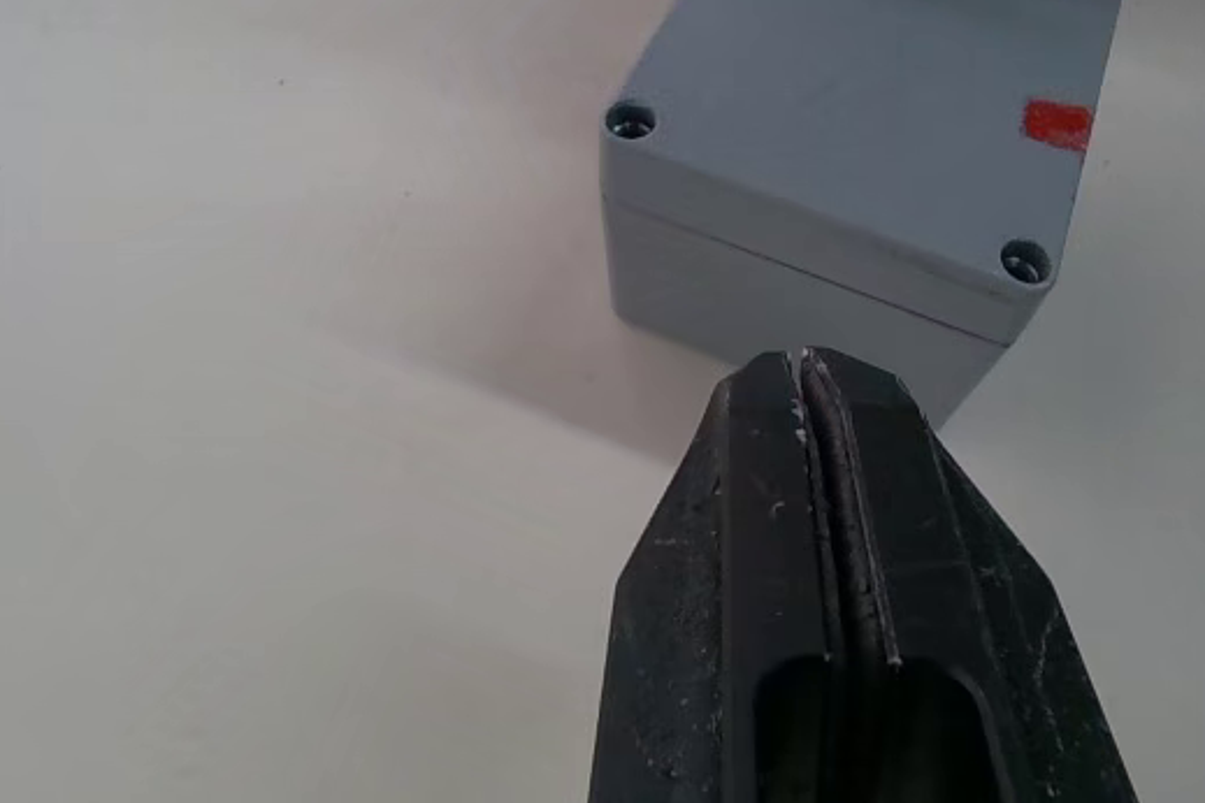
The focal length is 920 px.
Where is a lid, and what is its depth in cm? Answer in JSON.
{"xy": [876, 96], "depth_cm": 14.0}
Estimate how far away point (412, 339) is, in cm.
17.3
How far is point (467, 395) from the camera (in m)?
0.17
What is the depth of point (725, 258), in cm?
14.6
